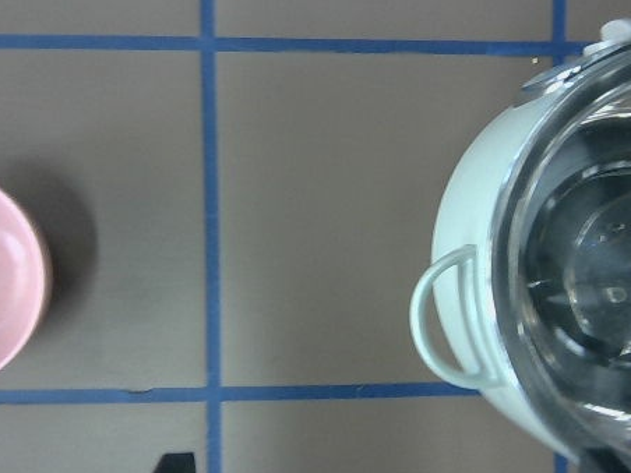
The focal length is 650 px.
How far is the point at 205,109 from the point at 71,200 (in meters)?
0.109

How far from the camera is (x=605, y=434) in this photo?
350mm

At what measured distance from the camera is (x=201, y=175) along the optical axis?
44.3 cm

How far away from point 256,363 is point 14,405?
16.3 cm

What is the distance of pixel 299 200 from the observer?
1.458 ft

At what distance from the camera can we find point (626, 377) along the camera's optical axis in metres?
0.401

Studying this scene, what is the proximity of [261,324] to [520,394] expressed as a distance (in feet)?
0.630

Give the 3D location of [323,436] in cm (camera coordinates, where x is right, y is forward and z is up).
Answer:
(0.5, 44.5, -13.7)

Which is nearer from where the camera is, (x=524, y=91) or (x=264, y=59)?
(x=524, y=91)

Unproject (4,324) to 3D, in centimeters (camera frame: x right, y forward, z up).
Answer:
(-20.1, 42.6, -5.7)

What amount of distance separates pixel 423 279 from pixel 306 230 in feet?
0.437

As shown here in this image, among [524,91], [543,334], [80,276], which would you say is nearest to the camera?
[524,91]

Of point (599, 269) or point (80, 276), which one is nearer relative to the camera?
point (599, 269)

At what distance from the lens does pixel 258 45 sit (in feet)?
1.454

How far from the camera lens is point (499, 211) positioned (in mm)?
311

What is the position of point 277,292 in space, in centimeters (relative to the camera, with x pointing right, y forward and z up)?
(-2.6, 44.4, -3.8)

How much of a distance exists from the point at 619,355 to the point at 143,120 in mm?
348

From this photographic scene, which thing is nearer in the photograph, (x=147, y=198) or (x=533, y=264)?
(x=533, y=264)

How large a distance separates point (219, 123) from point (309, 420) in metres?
0.213

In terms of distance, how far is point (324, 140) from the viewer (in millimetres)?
445

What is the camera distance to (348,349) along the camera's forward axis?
17.53 inches

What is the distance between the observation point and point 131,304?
441 mm

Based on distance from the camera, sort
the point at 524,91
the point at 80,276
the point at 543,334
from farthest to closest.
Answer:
the point at 80,276
the point at 543,334
the point at 524,91
